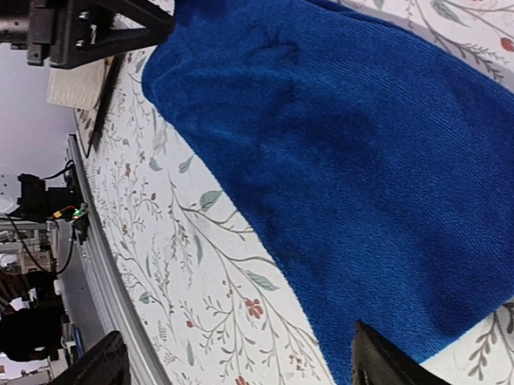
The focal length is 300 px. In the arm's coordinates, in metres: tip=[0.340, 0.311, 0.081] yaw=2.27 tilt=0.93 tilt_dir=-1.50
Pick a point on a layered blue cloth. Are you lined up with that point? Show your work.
Layered blue cloth: pixel (358, 144)
Going straight down, the gripper lands at: (334, 302)
Error right in the image ≈ 0.015 m
Error up in the image ≈ 0.077 m
Image right, in the arm's axes = (cos(yaw), sin(yaw)) = (cos(2.27), sin(2.27)) = (-0.644, 0.765)
Image up, in the arm's axes = (-sin(yaw), cos(yaw)) = (-0.765, -0.644)
Move = error right × image right + error up × image up = 0.015 × (-0.644, 0.765) + 0.077 × (-0.765, -0.644) = (-0.069, -0.038) m
New position = tip + move = (0.340, 0.311) + (-0.069, -0.038) = (0.271, 0.273) m
Length of the move = √((-0.069)² + (-0.038)²) = 0.079 m
Lined up (within 0.02 m)? 0.079 ≥ 0.02, so no
